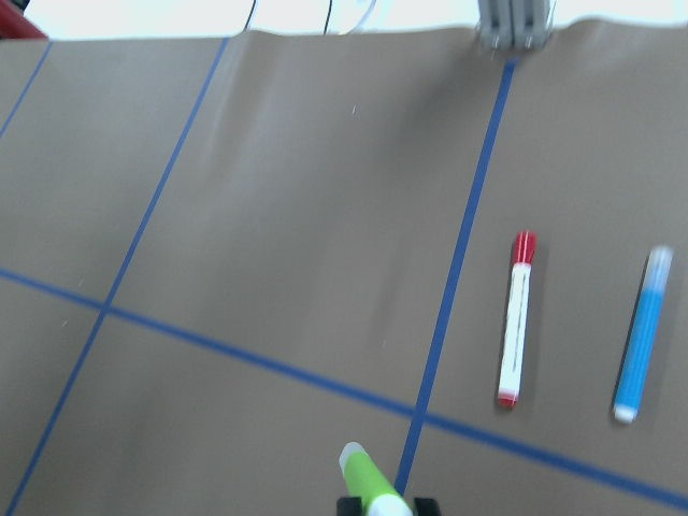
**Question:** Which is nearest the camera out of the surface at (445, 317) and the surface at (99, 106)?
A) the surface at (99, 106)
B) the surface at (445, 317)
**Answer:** B

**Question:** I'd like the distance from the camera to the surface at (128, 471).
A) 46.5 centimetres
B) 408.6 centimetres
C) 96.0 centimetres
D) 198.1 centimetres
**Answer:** A

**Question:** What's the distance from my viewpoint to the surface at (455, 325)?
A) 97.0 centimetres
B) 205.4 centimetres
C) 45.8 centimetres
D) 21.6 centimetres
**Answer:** C

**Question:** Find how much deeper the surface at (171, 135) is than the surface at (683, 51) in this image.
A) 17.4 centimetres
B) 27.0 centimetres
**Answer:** A

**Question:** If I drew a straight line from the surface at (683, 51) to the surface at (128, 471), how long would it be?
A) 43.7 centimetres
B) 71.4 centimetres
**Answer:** B

